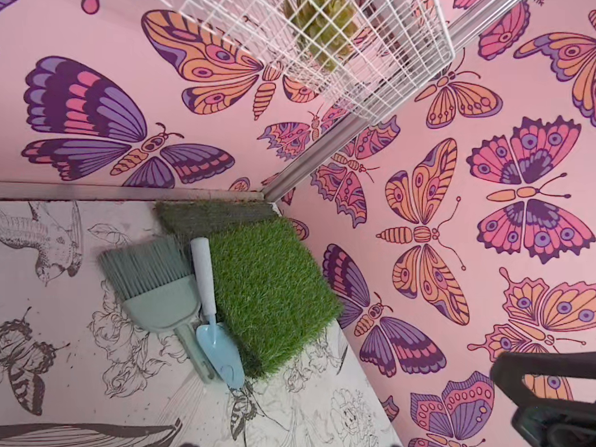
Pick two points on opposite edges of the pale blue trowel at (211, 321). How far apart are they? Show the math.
Actual size ≈ 18.3 cm
Opposite edges: (191, 248), (229, 386)
Size in pixels = √((229 − 191)² + (386 − 248)²) = 143 px
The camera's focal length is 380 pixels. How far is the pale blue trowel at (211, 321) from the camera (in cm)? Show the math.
Distance from the camera = focal length × actual size ÷ size in pixels = 380 × 18.3 ÷ 143 = 48.6 cm
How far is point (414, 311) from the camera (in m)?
0.784
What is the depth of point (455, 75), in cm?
70.6
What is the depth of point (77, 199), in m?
0.477
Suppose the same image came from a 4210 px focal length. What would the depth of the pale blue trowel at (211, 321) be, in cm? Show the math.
Distance from the camera = focal length × actual size ÷ size in pixels = 4210 × 18.3 ÷ 143 = 538.8 cm
